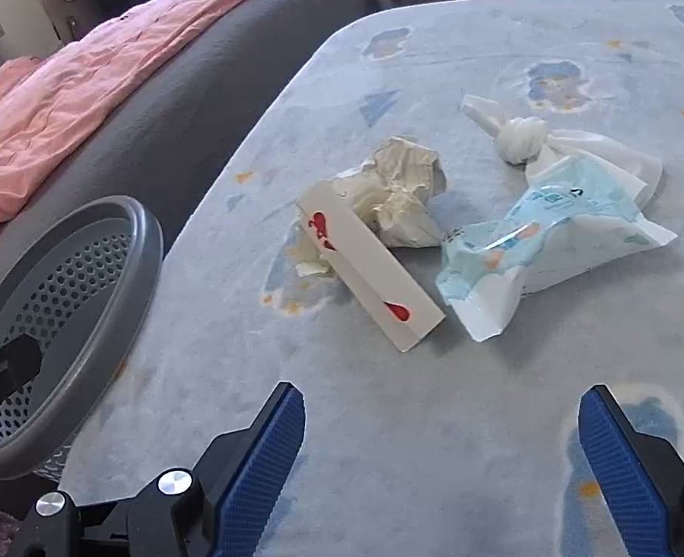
<question>Which is nearer to us in this shot, the folded playing card seen at (370,279) or the point at (490,168)?</question>
<answer>the folded playing card seen at (370,279)</answer>
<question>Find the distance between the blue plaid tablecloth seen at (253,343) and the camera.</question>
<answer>not in this picture</answer>
<question>Can you tell how far the point at (221,298) is from the camera?</question>
<answer>approx. 278 millimeters</answer>
<question>Can the camera see the knotted white bag right now?</question>
<answer>yes</answer>
<question>What's the additional depth of the point at (650,359) compared with the point at (601,513)?</question>
<answer>approx. 28 millimeters</answer>
